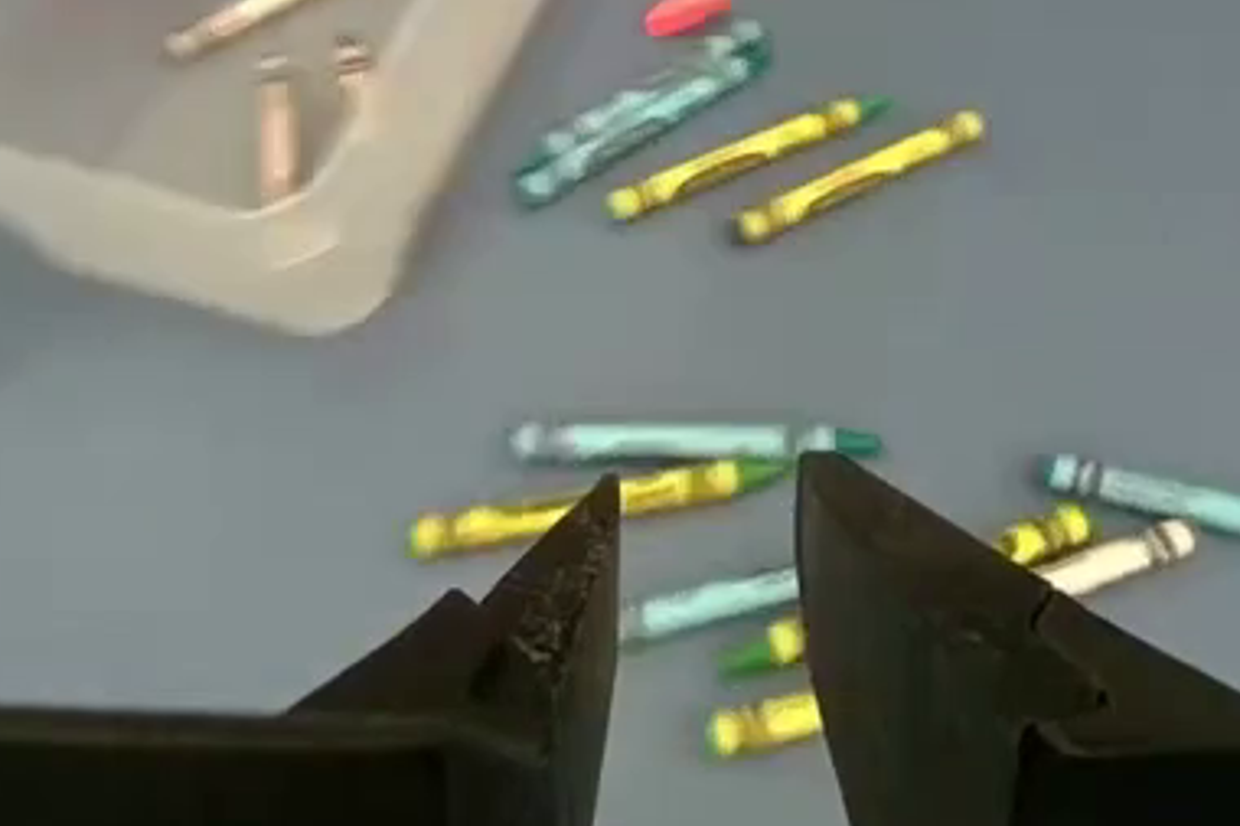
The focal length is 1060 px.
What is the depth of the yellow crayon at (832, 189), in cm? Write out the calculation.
True size ≈ 8.0 cm
Edge pixels: (735, 235), (981, 121)
Size in pixels = √((981 - 735)² + (235 - 121)²) = 271 px
Depth = focal length · true size / size in pixels = 1060 · 8.0 / 271 = 31.3 cm
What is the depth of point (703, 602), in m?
0.24
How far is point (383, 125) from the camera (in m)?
0.25
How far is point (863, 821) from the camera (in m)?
0.09
